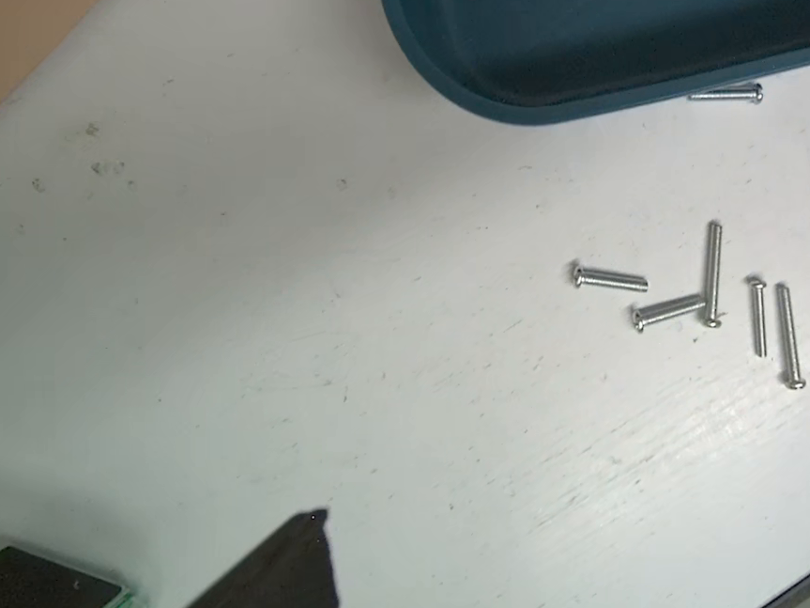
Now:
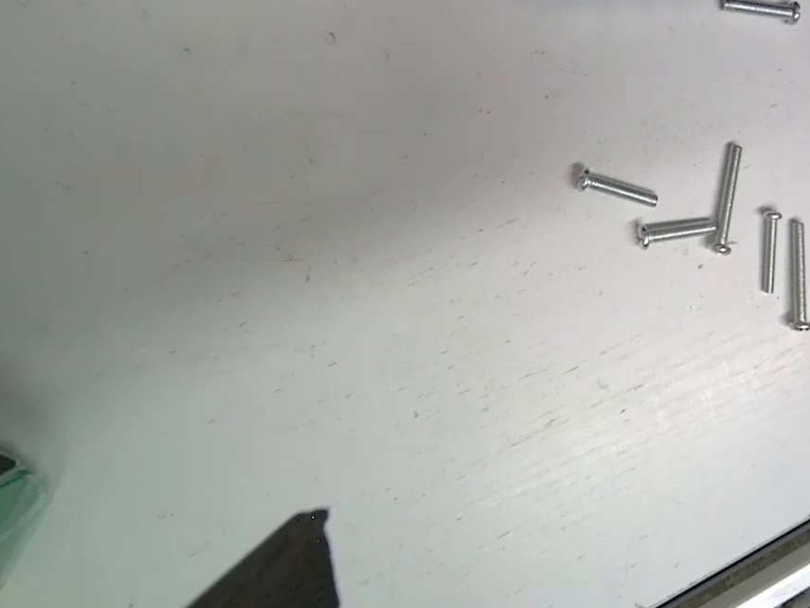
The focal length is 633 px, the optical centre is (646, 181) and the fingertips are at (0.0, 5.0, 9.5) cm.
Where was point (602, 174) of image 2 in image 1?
[596, 268]
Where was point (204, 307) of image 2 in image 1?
[261, 434]
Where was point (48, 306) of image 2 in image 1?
[134, 450]
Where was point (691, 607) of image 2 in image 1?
out of view
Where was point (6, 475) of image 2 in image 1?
[115, 600]
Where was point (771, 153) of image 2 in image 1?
[752, 225]
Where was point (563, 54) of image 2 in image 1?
[548, 166]
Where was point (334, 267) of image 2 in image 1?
[367, 385]
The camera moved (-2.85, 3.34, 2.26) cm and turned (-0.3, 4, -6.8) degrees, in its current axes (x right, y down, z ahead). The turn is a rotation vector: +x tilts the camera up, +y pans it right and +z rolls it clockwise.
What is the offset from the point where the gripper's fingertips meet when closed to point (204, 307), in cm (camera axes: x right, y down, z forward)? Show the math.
Match in image 1: (261, 434)
Lens distortion: small, but non-square pixels can throw off triangulation
Depth ≈ 22.2 cm
Right of the camera ≈ -15.5 cm
Down from the camera ≈ 4.2 cm
From the fingertips = (right, down, depth) - fingertips = (-15.5, 4.2, 22.2) - (0.0, 5.0, 9.5) = (-15.5, -0.8, 12.7) cm
Between the fingers? no
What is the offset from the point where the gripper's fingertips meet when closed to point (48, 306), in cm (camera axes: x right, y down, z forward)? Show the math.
Match in image 1: (134, 450)
Lens distortion: small, but non-square pixels can throw off triangulation
Depth ≈ 21.2 cm
Right of the camera ≈ -20.1 cm
Down from the camera ≈ 3.9 cm
From the fingertips = (right, down, depth) - fingertips = (-20.1, 3.9, 21.2) - (0.0, 5.0, 9.5) = (-20.1, -1.1, 11.7) cm
Between the fingers? no
